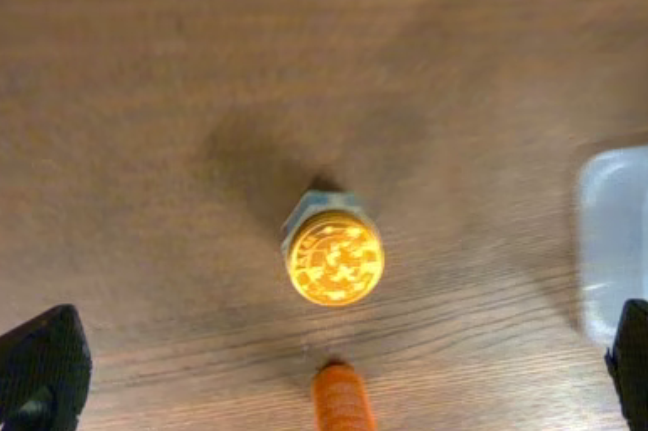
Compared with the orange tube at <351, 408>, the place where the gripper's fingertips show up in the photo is higher.
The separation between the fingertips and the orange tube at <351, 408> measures 7.0 inches.
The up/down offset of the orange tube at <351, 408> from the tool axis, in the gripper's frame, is 5.8 inches down.
